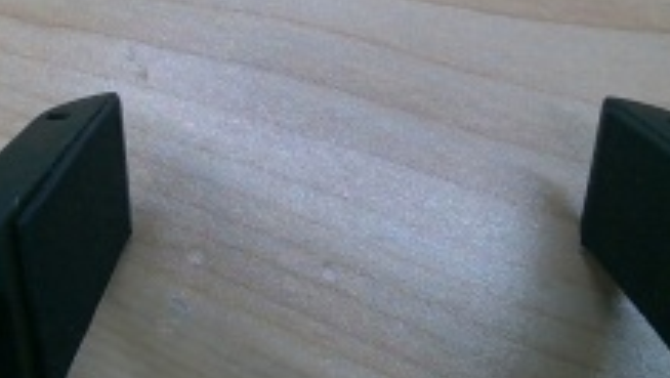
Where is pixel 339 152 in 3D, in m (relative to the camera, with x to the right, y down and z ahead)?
(0.001, -0.006, 0.108)

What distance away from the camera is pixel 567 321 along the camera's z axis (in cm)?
10.0

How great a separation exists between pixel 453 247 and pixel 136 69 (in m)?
0.06

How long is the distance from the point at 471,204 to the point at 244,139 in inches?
1.48

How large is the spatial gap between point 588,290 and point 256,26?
0.07m

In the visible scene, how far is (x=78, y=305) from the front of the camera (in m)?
0.07

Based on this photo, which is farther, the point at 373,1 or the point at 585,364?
the point at 373,1

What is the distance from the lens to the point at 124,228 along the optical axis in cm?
10.0

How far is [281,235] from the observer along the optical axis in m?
0.10

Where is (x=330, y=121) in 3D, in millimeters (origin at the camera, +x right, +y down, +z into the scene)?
(-1, -11, 110)

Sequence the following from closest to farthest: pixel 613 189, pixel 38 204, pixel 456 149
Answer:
pixel 38 204, pixel 613 189, pixel 456 149

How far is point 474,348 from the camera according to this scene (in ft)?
0.32

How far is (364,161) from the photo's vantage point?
10.8 cm

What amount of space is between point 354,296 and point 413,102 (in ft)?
0.11

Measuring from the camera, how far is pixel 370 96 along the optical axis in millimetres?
113

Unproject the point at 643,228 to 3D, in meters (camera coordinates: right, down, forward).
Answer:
(0.036, 0.005, 0.081)

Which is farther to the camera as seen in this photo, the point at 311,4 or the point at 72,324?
the point at 311,4

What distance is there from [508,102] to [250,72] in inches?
1.74

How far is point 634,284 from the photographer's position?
8.4 cm

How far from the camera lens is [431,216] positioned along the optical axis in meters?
0.10

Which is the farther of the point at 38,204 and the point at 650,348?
the point at 650,348

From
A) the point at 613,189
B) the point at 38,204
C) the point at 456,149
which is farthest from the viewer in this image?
the point at 456,149

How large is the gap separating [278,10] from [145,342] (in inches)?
2.39
